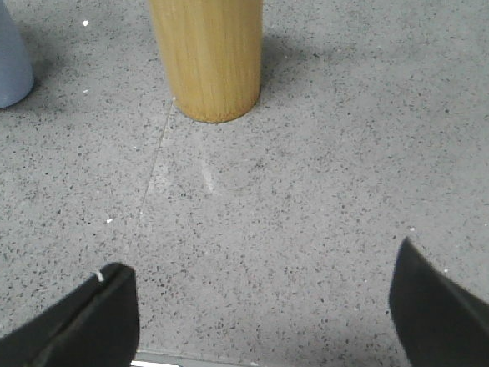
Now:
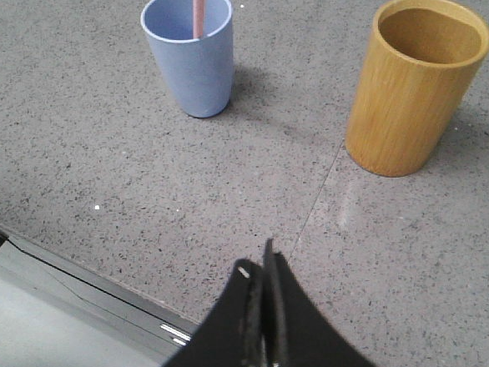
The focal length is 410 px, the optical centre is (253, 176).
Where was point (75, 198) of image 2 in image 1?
out of view
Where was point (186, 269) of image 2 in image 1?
[9, 286]
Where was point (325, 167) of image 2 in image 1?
[158, 128]
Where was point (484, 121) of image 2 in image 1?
[311, 43]
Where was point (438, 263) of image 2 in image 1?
[289, 196]
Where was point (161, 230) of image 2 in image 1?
out of view
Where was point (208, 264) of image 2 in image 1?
[36, 273]
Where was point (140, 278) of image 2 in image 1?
out of view
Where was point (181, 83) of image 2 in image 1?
out of view
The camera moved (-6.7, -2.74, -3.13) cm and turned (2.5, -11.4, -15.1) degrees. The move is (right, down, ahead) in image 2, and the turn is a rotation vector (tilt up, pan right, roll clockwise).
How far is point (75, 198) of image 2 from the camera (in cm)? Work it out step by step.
Match in image 1: out of view, so can't triangulate
Estimated depth ≈ 37.9 cm
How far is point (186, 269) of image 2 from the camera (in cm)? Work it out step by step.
Match in image 1: (9, 286)
Lens distortion: small
Without the rotation = (9, 286) rotated by (-2.5, 11.4, 15.1) degrees = (87, 242)
Shift in x = 87 - 186 = -99 px
Pixels from centre = 87 - 253 = -166 px
Depth = (focal length · move right - pixels from centre · move ahead) / shift = (410 · (-6.7) - (-166) · (-3.13)) / (-99) = (-2747 - 519.58) / (-99) = -3266.58 / (-99) = 33.0 cm
